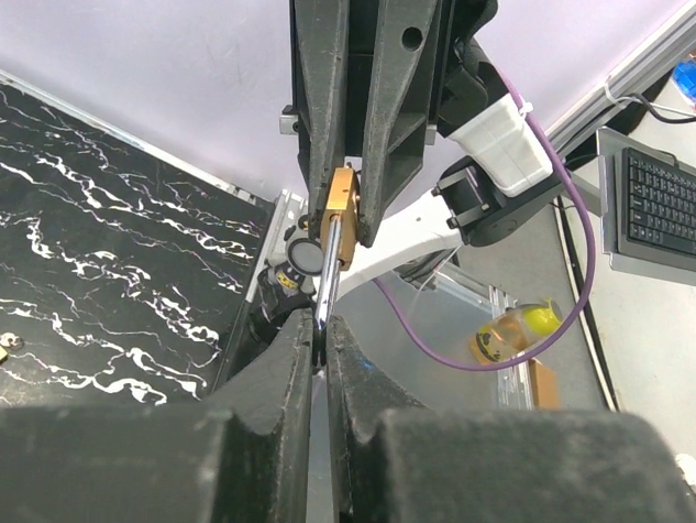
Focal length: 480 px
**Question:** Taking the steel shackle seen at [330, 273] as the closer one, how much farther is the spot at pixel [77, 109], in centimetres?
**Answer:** 58.7

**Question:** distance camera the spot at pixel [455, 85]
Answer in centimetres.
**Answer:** 31.0

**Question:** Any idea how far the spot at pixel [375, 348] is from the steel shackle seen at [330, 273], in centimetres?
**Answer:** 65.9

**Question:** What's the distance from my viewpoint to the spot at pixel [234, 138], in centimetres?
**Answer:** 78.9

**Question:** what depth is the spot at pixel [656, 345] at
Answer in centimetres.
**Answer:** 239.1

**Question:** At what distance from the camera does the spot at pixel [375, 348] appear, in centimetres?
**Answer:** 79.8

